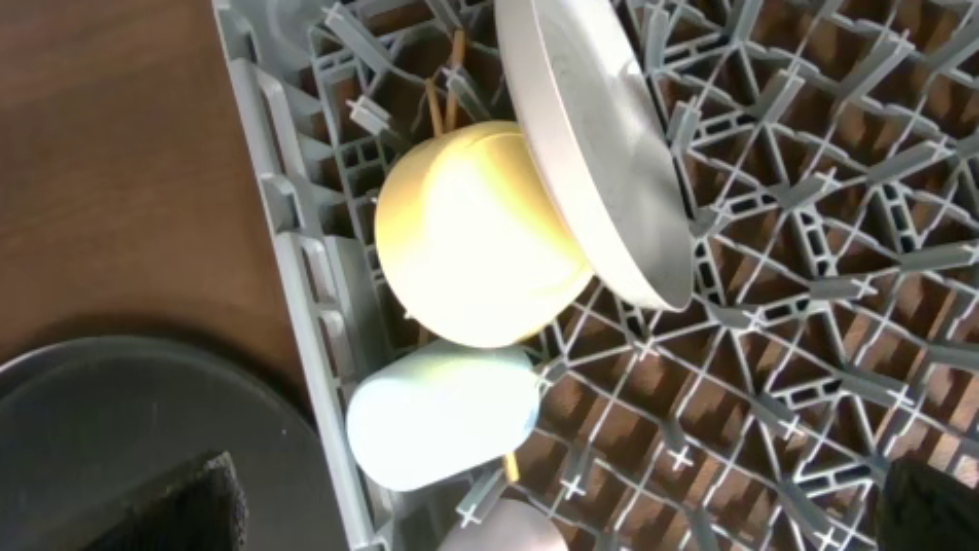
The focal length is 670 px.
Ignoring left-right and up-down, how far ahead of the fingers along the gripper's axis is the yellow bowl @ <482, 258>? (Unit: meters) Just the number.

0.212

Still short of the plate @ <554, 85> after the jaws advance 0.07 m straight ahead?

Yes.

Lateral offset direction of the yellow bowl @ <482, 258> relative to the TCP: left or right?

left

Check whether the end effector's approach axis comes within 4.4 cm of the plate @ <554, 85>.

Yes.

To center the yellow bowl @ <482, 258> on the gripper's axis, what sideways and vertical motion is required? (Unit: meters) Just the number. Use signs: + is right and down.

[-0.036, 0.065]

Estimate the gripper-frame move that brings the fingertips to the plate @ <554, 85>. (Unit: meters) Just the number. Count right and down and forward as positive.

[-0.001, -0.026, 0.156]

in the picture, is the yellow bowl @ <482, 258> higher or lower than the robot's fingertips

Higher.

